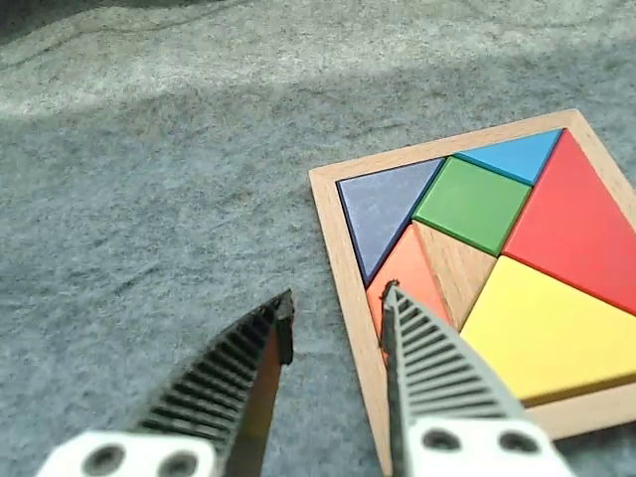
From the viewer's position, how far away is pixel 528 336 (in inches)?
5.91

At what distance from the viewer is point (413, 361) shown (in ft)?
0.313

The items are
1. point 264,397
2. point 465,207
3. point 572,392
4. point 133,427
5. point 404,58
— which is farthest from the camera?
point 404,58

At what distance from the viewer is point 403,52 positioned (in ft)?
0.777

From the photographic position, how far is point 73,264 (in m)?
0.191

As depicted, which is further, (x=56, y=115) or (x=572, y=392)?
(x=56, y=115)

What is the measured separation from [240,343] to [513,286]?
4.01 inches

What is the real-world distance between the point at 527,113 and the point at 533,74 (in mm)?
26

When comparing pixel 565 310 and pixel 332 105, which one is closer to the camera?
pixel 565 310

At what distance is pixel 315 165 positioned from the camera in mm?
205

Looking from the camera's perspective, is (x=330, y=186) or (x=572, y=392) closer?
(x=572, y=392)

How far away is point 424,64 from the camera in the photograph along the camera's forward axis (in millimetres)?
231

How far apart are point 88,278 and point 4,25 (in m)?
0.216

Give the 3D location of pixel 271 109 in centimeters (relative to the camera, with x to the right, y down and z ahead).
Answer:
(-2.3, -6.6, 22.7)

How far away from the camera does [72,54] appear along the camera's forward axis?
26.6cm

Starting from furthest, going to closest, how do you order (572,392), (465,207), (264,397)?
(465,207) > (572,392) > (264,397)

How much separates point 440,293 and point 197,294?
0.095 m

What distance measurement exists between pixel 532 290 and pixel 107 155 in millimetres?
199

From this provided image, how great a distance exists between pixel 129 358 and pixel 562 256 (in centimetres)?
16.4

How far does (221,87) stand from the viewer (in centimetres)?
23.8

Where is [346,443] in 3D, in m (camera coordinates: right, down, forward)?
(0.009, 0.067, 0.148)

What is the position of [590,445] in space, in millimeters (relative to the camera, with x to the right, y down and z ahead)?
(85, 64, 140)

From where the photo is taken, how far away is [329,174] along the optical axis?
194 millimetres
